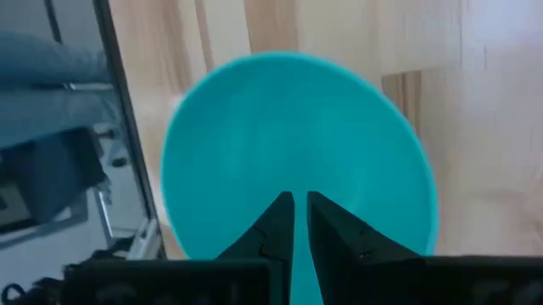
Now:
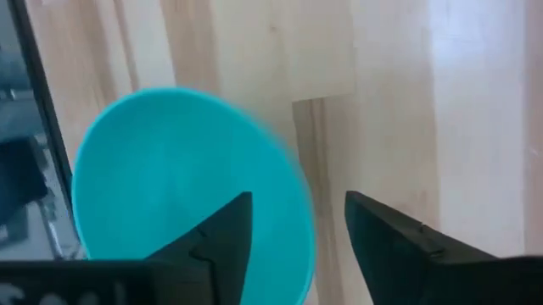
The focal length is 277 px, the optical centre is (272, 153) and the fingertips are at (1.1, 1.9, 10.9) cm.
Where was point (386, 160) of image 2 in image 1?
[493, 142]
